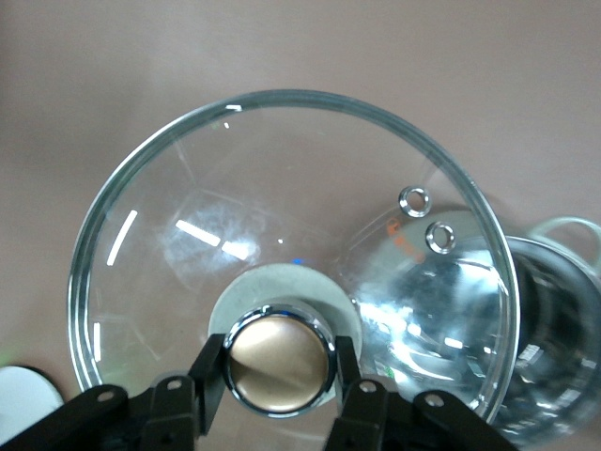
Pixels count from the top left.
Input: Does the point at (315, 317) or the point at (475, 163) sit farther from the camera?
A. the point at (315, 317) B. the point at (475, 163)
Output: B. the point at (475, 163)
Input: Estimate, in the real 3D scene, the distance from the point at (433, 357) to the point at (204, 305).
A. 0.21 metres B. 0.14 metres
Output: B. 0.14 metres
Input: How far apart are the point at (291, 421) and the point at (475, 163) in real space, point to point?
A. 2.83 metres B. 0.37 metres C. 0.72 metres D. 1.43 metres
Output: B. 0.37 metres
